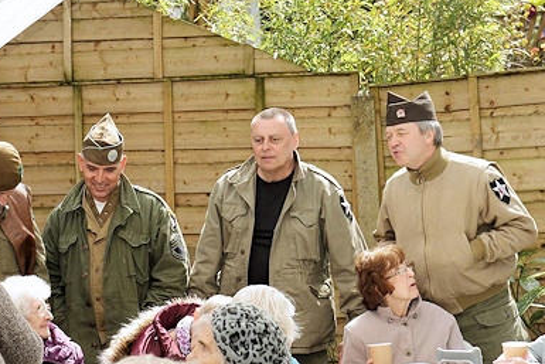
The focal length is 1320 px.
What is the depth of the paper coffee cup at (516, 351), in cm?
503.5
